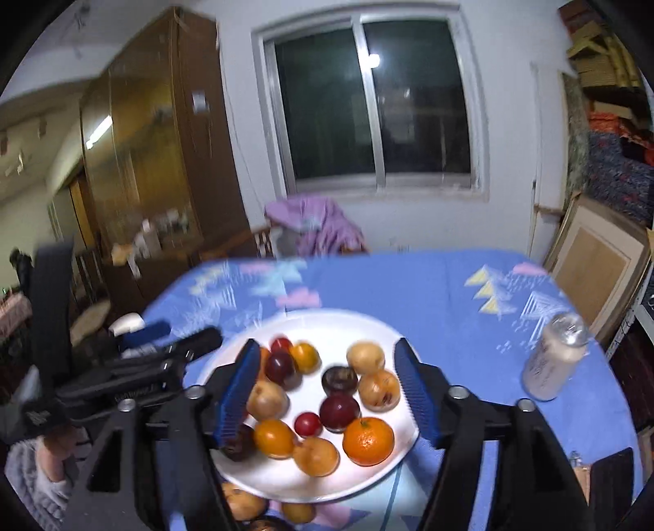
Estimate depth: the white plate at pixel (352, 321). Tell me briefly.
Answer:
The camera sees the white plate at pixel (352, 321) at a depth of 33.0 centimetres.
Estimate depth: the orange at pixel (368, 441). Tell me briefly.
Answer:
The camera sees the orange at pixel (368, 441) at a depth of 17.2 centimetres.
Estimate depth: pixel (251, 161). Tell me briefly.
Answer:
The camera sees pixel (251, 161) at a depth of 127.5 centimetres.
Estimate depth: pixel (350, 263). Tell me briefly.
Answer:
The camera sees pixel (350, 263) at a depth of 52.4 centimetres.
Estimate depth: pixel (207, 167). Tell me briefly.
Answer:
The camera sees pixel (207, 167) at a depth of 107.6 centimetres.
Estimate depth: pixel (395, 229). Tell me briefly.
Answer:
The camera sees pixel (395, 229) at a depth of 128.5 centimetres.
